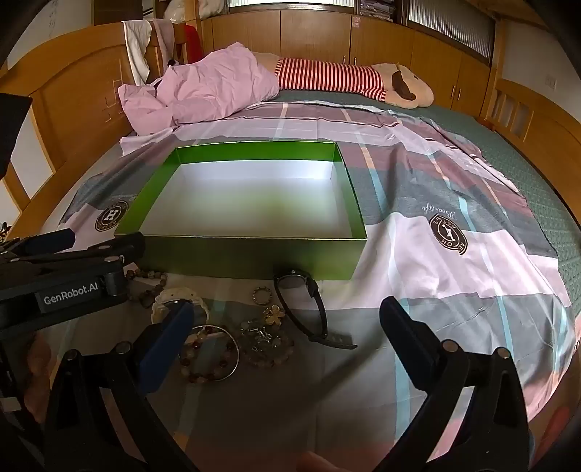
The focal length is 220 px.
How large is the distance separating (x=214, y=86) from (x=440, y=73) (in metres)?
1.34

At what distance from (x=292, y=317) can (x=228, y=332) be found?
0.07 m

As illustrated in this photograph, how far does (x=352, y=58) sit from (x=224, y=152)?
1.13m

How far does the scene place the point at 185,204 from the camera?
33.8 cm

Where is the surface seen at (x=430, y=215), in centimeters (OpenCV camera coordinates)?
(23.9, -3.5, 31.9)

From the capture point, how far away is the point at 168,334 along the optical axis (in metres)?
0.08

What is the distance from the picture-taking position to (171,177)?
1.084 feet

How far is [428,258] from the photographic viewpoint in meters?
0.26

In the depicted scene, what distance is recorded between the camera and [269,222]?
12.25 inches

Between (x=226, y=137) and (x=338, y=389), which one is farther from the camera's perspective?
(x=226, y=137)

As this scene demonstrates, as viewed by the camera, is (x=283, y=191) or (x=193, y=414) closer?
(x=193, y=414)

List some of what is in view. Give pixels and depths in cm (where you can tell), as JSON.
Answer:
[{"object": "black watch", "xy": [309, 305], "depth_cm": 23.0}, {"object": "small ring", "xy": [262, 294]}]

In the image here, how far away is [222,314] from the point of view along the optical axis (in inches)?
8.73

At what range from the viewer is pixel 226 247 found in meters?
0.21

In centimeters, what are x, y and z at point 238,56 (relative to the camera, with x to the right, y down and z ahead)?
(-18.5, -67.2, 61.9)

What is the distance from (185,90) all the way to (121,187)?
1.306 feet

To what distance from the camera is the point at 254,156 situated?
0.35m
